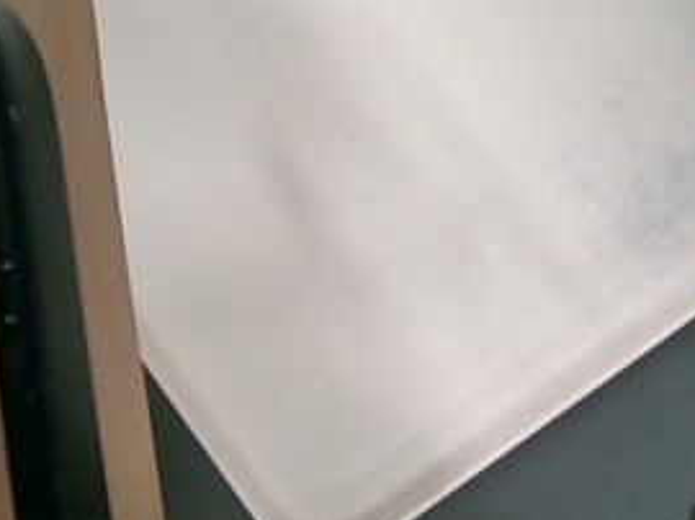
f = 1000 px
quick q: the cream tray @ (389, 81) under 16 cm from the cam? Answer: No
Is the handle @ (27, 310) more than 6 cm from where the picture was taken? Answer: Yes
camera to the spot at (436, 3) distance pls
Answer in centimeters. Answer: Around 37.0 cm
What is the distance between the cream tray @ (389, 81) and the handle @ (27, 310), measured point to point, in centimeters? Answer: Around 27.2 cm
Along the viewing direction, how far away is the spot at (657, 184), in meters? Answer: Around 0.358 m
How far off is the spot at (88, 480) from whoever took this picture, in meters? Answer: Around 0.127 m
